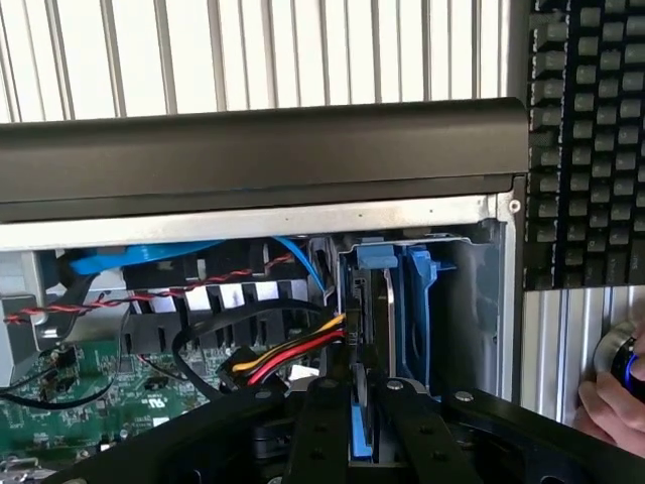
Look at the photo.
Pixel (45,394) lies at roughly 306 mm from the camera.
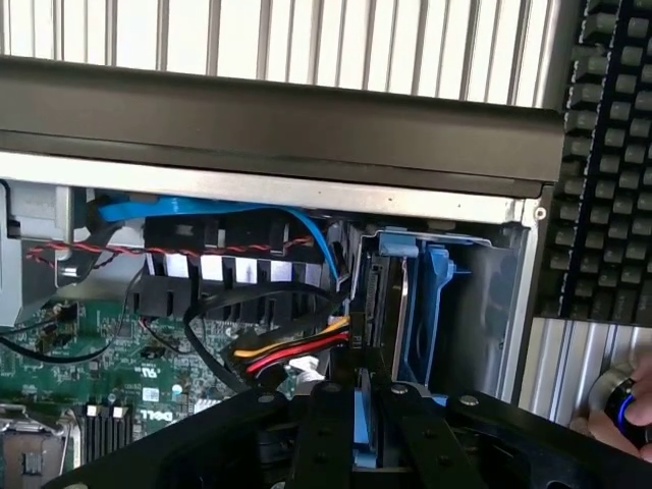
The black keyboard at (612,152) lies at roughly 296 mm from the camera.
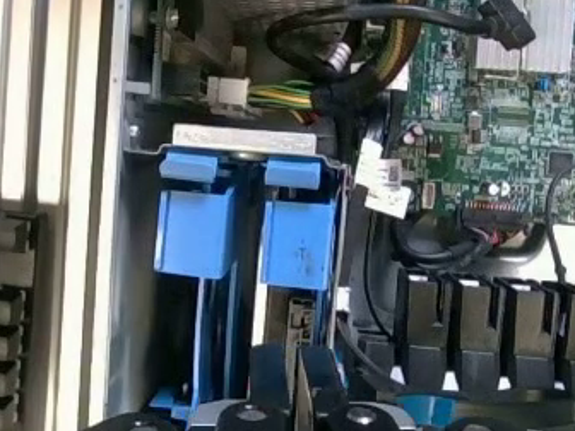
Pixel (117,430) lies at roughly 104 mm from the camera.
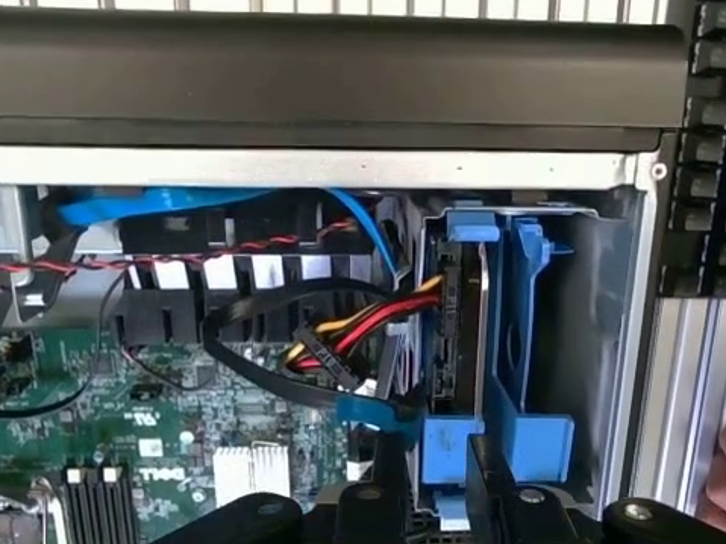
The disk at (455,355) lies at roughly 208 mm from the camera.
